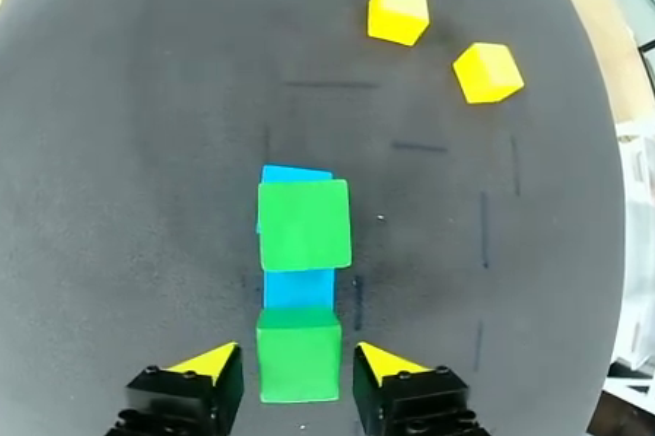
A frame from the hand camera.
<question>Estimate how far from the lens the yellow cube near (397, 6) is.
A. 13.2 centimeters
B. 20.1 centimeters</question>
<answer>A. 13.2 centimeters</answer>
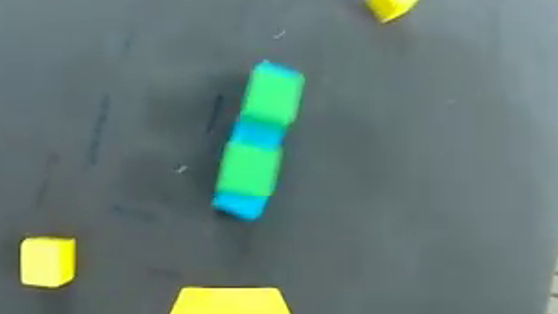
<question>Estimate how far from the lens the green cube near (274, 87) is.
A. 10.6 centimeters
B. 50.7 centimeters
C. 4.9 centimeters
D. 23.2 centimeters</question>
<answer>D. 23.2 centimeters</answer>
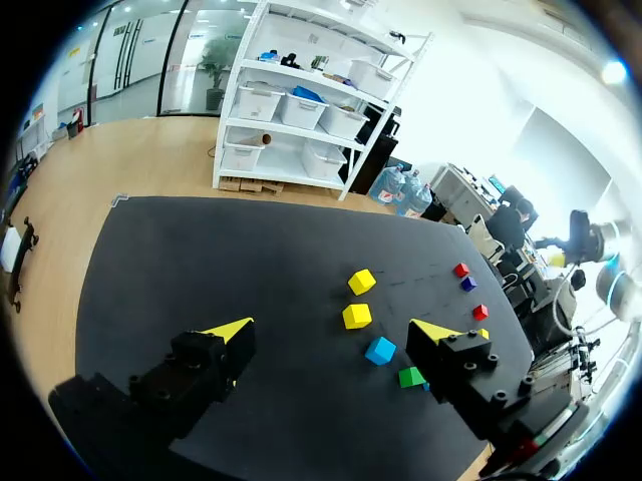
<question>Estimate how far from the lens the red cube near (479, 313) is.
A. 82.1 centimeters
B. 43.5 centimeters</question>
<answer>B. 43.5 centimeters</answer>
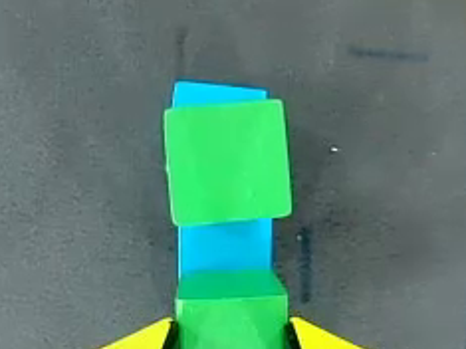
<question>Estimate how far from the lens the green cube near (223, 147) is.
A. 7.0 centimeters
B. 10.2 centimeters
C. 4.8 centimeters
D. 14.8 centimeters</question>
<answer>B. 10.2 centimeters</answer>
